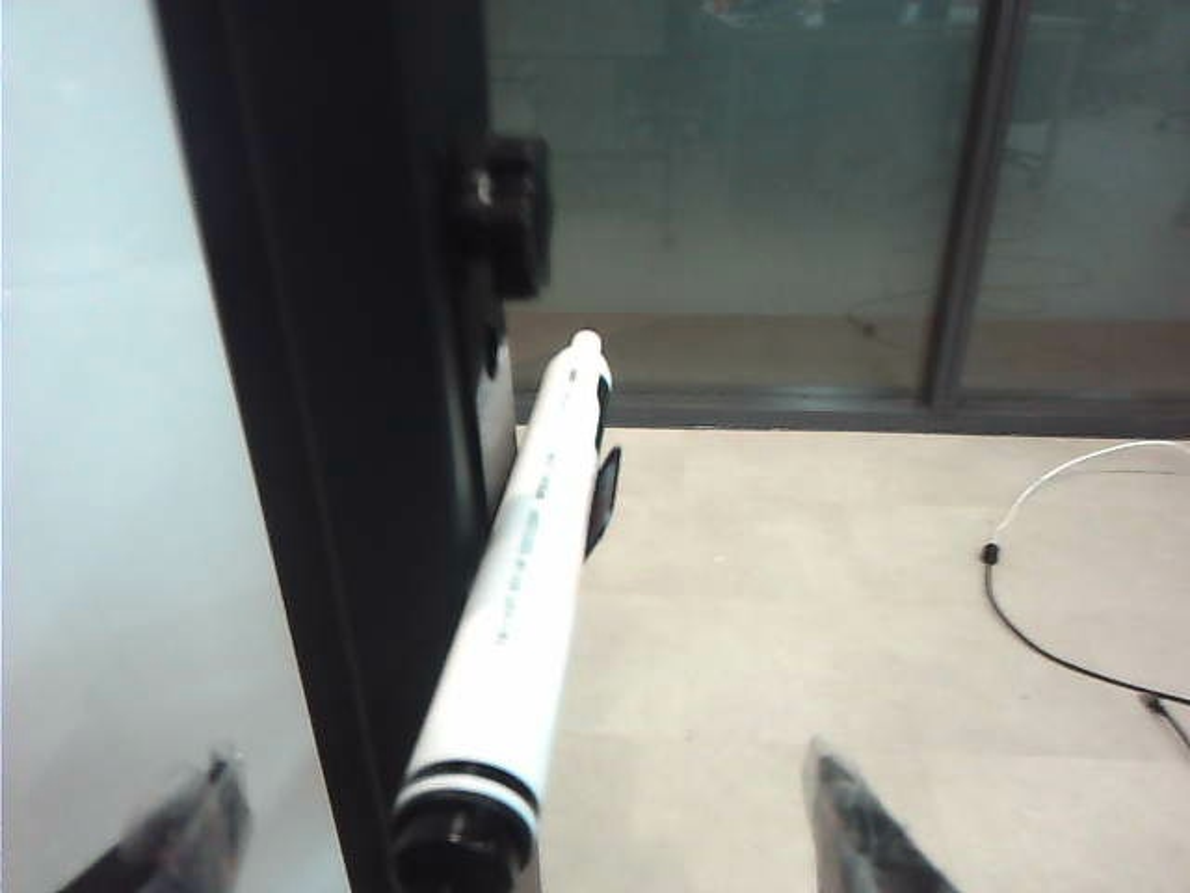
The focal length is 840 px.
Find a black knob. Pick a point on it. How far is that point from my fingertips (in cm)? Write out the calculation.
Where the fingertips would meet: at (526, 773), depth ≈ 9.6 cm
Black knob: at (506, 190), depth ≈ 11.0 cm
Ahead = object depth − fingertip depth = 11.0 − 9.6 = 1.4 cm
Right of the fingertips ≈ -0.4 cm
Down from the fingertips ≈ -7.0 cm
Straight-line distance = √(ahead² + right² + down²) = √(1.4² + (-0.4)² + (-7.0)²) = 7.1 cm
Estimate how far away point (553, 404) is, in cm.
16.0
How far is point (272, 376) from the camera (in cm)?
11.8
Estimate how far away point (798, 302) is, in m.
1.761
